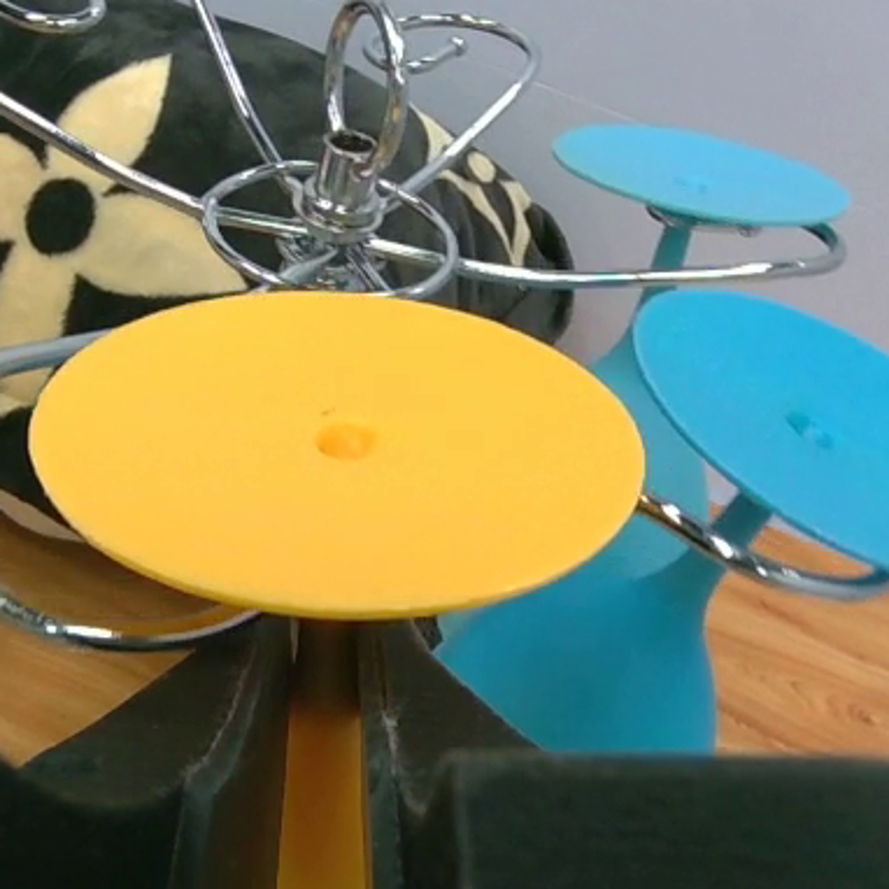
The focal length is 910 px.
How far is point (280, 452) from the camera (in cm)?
10.9
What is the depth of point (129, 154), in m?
0.402
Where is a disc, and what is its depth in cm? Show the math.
Pixel: (282, 452)
Opposite edges: (30, 441), (641, 470)
Apparent size = sqrt((641 - 30)**2 + (470 - 441)**2) = 612 px
Real size ~ 7.3 cm
Distance = focal length * real size / apparent size = 910 * 7.3 / 612 = 10.9 cm
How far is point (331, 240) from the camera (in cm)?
20.1
